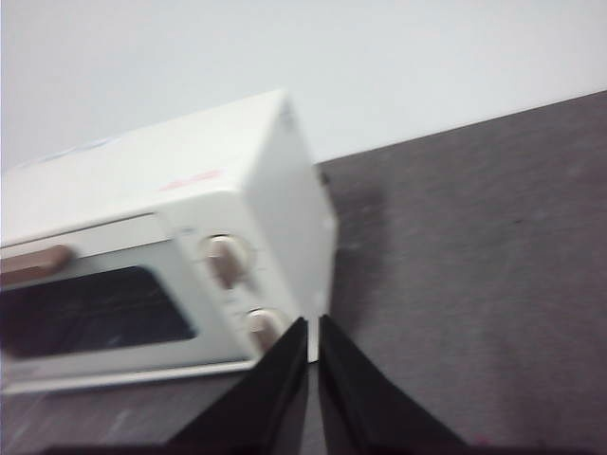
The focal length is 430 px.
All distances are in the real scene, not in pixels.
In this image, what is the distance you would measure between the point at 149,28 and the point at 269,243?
0.527m

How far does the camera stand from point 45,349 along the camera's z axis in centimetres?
42.5

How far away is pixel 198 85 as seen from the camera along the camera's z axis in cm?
70.5

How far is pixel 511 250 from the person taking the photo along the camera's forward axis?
17.24 inches

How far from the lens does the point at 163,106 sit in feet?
2.387

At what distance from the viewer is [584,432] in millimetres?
281

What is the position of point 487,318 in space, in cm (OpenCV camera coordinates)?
(15.5, 8.2, 37.9)

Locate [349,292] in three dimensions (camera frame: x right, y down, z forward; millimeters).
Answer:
(41, 72, 461)

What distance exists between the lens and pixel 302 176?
1.341 ft

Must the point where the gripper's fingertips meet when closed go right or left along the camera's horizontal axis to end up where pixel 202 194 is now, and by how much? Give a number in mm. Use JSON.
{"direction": "left", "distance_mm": 72}

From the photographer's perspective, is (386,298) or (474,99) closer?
(386,298)

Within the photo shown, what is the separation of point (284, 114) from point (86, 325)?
0.274m

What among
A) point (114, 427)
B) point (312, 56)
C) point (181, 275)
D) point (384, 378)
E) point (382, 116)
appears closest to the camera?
point (384, 378)

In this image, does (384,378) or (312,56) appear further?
(312,56)

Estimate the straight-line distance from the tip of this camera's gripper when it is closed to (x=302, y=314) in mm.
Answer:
214

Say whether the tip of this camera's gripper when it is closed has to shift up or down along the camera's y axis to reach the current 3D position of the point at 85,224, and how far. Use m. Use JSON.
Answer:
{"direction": "up", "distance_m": 0.031}

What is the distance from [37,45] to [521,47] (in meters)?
0.747

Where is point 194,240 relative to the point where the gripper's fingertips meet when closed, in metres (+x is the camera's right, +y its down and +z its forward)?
(-0.082, -0.020, 0.177)

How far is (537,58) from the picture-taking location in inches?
25.03

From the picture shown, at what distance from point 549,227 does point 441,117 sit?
0.312 metres

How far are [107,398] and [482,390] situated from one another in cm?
35.8

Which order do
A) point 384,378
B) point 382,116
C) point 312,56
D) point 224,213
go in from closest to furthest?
1. point 384,378
2. point 224,213
3. point 312,56
4. point 382,116

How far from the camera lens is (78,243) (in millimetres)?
315

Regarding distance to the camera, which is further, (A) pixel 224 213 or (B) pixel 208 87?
(B) pixel 208 87

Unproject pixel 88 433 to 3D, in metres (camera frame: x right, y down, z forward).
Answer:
(-0.211, 0.197, 0.406)

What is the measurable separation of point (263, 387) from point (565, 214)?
1.546ft

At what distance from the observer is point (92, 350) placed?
403 mm
